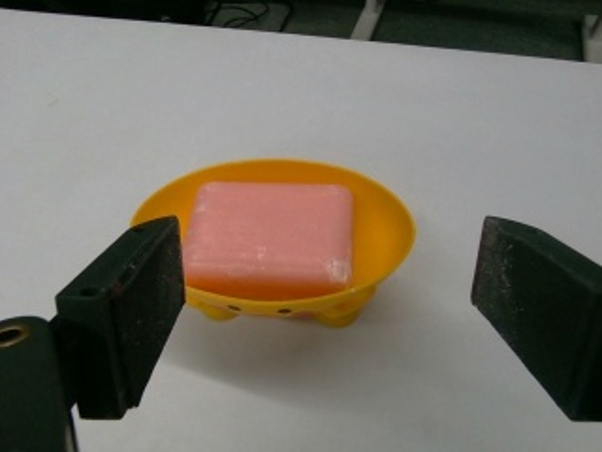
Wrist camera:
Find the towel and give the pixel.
I can't spot any towel.
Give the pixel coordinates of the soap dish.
(x=386, y=230)
